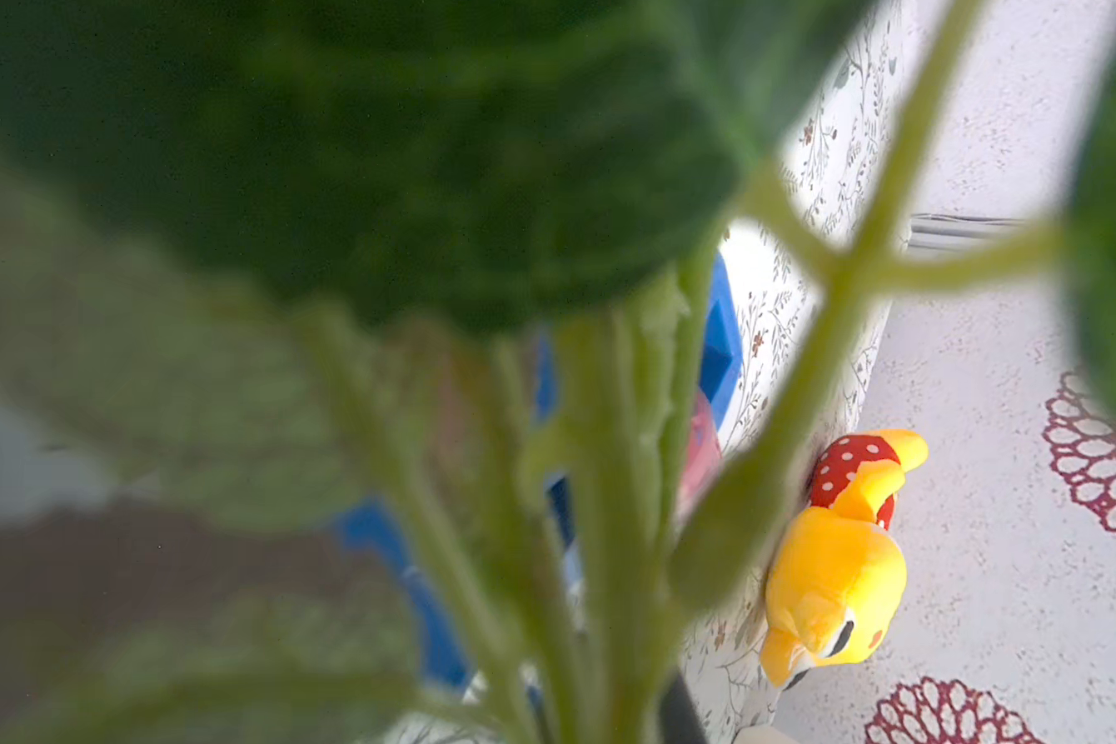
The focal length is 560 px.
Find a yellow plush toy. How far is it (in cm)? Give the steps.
Pixel: (839, 572)
Opposite edges: (822, 666), (860, 434)
Size in pixels = sqrt((860 - 822)**2 + (666 - 434)**2) = 235 px
Physical size ~ 16.6 cm
Depth = focal length * physical size / size in pixels = 560 * 16.6 / 235 = 39.6 cm
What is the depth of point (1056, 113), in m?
0.481
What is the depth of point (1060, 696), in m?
0.498
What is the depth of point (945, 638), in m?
0.551
